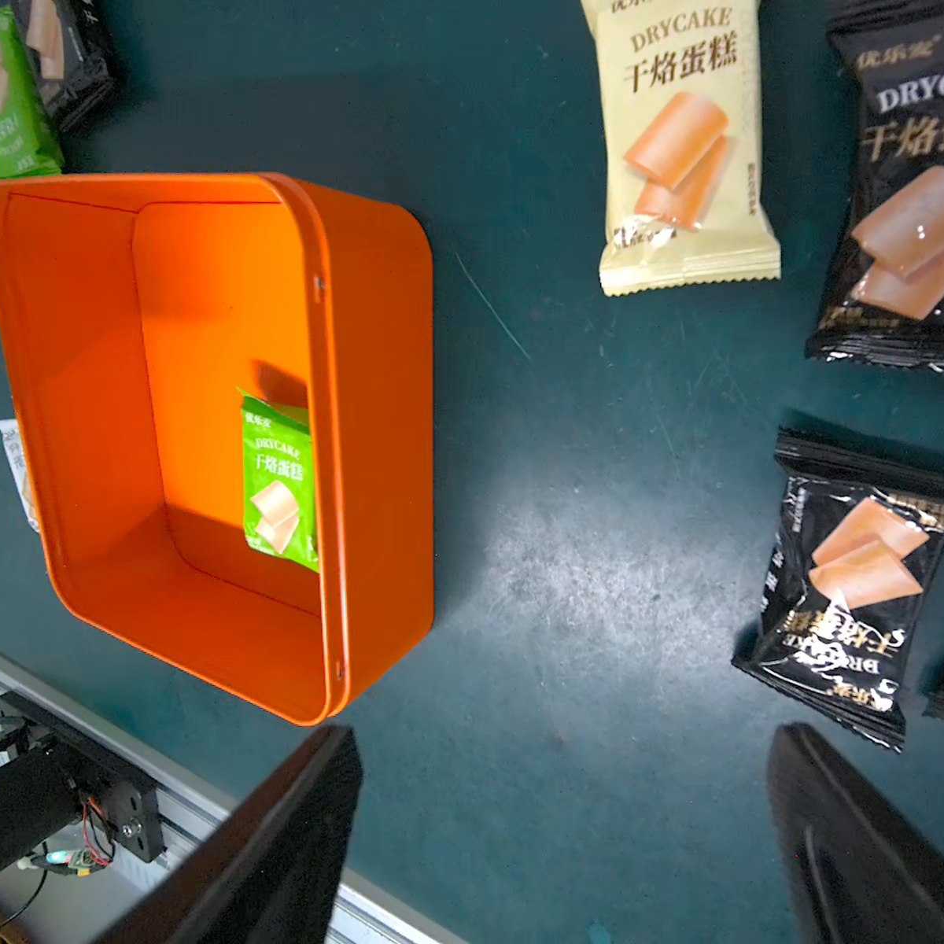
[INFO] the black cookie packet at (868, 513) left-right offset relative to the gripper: Right 8.8 centimetres
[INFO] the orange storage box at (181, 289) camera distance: 26.9 centimetres
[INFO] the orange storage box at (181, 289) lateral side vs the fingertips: Left
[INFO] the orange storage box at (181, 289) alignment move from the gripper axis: Left 19.1 centimetres, up 4.2 centimetres
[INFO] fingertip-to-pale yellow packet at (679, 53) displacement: Right 3.2 centimetres, up 11.7 centimetres, forward 11.9 centimetres
